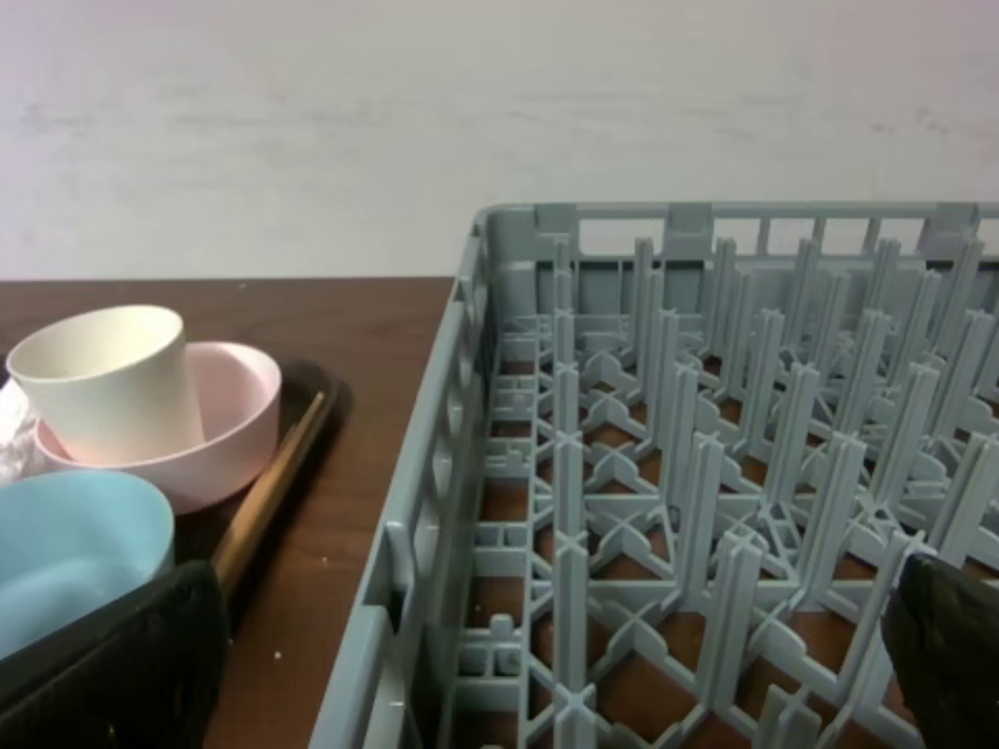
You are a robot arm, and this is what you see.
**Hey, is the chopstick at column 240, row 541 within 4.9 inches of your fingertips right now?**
no

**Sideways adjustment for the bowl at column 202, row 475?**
left: 0.17 meters

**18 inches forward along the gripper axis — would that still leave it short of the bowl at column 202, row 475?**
no

